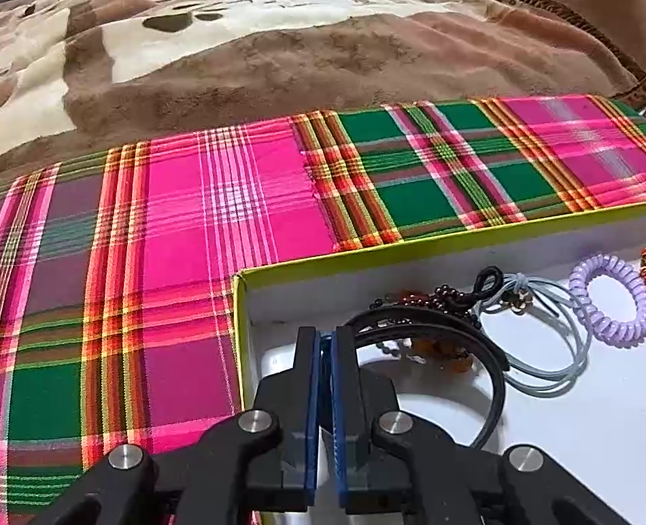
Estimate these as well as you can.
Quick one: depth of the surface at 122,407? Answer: about 14.4 cm
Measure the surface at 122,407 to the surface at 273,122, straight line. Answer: about 20.2 cm
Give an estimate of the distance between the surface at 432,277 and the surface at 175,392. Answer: about 11.4 cm
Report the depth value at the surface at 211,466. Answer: about 6.4 cm
